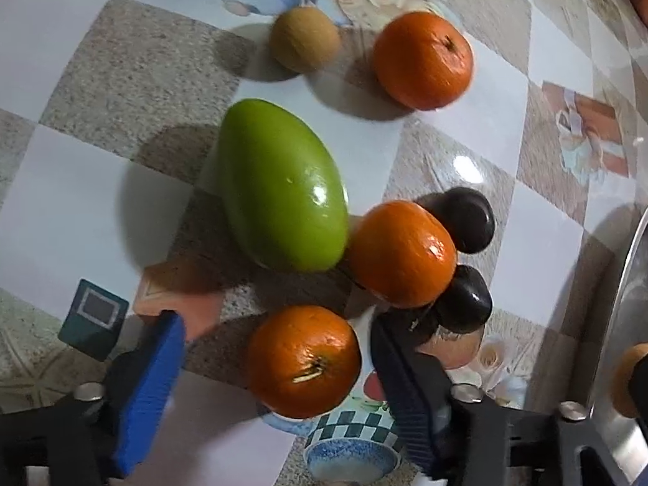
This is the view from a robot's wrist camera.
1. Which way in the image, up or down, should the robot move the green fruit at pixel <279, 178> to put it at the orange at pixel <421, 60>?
up
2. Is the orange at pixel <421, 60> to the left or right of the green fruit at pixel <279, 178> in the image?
right
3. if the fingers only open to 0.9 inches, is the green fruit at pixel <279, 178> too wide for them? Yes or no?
yes
